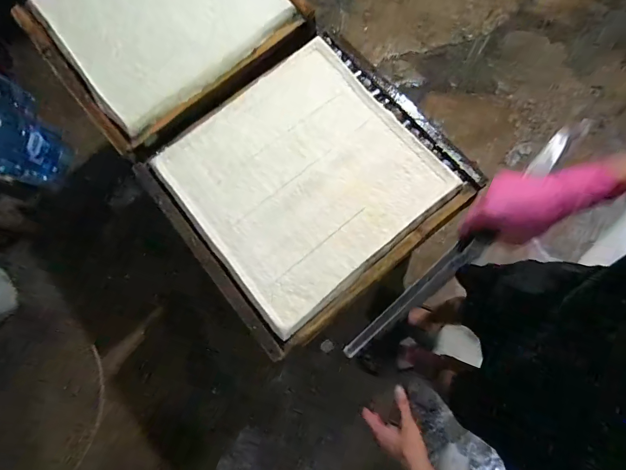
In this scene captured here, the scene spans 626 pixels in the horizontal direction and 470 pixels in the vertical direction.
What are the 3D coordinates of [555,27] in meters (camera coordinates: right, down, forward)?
(1.070, -0.918, 1.541)

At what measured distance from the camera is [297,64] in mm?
779

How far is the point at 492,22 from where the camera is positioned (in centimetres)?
150.4

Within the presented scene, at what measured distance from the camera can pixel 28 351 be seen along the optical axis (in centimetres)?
163.3

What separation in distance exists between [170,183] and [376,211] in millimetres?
432

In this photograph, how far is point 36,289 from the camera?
1.543 meters

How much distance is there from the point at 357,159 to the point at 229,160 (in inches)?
10.77

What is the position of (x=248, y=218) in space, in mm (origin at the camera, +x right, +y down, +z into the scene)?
(-134, -33, 722)

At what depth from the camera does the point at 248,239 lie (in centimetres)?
70.9

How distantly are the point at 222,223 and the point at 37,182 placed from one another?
126.1 cm

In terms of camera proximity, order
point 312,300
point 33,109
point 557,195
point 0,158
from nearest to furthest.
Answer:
point 557,195, point 312,300, point 0,158, point 33,109

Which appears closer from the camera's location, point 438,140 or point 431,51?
point 438,140

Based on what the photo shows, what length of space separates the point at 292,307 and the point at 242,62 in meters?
0.590

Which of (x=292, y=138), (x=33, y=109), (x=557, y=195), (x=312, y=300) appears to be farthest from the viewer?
(x=33, y=109)

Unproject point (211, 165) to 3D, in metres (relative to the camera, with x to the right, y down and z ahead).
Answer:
(-0.216, -0.149, 0.746)

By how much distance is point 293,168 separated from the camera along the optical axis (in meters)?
0.739

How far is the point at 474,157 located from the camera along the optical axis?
57.35 inches

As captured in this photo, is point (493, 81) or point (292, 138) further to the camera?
point (493, 81)

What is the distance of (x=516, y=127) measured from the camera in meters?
1.423

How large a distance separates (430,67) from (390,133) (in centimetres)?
99.7

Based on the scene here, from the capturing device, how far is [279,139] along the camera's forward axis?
0.747 meters

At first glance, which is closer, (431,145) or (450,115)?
(431,145)

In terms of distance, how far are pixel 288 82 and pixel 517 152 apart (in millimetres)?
1113
